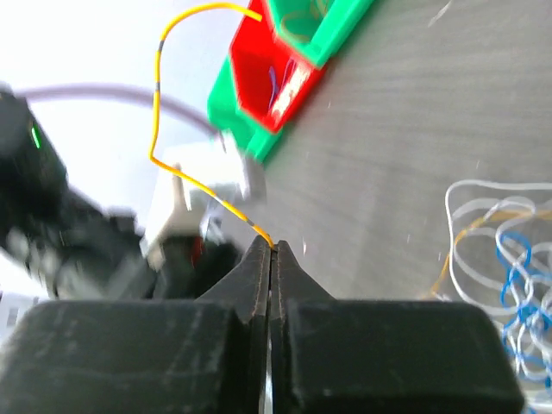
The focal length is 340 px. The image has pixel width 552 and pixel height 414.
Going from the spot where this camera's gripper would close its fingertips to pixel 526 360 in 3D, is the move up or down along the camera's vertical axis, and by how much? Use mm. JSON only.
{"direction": "down", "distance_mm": 81}

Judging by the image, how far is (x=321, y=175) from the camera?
431mm

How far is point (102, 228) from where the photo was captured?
7.87 inches

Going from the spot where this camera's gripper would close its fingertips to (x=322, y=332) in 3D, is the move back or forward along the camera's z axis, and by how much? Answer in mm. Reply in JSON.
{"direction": "back", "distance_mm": 117}

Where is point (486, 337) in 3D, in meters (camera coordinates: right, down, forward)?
(0.020, 0.013, 0.033)

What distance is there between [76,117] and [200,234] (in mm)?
568

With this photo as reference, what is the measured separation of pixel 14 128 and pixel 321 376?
172 millimetres

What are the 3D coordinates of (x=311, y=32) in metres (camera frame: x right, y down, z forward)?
(0.043, -0.219, 0.421)

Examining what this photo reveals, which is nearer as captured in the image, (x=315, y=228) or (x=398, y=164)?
(x=398, y=164)

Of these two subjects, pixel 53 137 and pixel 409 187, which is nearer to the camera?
pixel 409 187

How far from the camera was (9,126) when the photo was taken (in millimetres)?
145

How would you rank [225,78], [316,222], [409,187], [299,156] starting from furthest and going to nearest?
[225,78], [299,156], [316,222], [409,187]

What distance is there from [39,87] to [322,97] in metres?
0.503

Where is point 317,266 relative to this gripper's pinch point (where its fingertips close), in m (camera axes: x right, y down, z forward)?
(0.053, 0.055, 0.268)

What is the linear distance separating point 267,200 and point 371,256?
248 mm

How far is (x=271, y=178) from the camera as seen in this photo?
552mm

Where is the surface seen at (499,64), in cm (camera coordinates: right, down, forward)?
(16.5, -10.5, 24.7)

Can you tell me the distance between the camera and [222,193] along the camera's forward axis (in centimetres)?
18.7

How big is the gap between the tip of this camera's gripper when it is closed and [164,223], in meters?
0.061

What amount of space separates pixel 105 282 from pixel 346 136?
0.982ft

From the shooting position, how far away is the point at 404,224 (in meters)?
0.309

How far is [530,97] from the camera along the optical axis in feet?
0.748

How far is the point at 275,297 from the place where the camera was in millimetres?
85

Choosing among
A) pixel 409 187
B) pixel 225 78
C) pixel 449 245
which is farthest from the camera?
pixel 225 78

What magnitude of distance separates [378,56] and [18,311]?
516 mm

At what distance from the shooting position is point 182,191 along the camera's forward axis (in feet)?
0.578

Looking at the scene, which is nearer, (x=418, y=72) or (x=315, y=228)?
(x=418, y=72)
